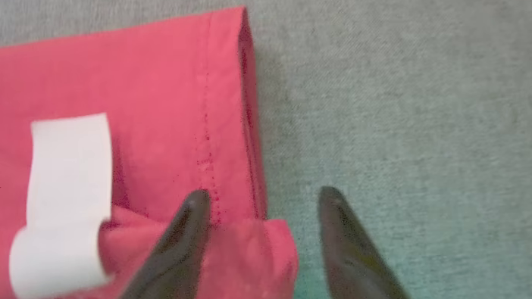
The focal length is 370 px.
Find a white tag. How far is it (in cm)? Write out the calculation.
Location: (68, 170)
Edges: (56, 297), (66, 119)
Size in pixels = √((66 - 56)² + (297 - 119)²) = 178 px
Real size ≈ 5.8 cm
Depth = focal length · real size / size in pixels = 370 · 5.8 / 178 = 12.1 cm
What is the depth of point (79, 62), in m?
0.14
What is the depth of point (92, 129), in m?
0.12
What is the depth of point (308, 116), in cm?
14.4
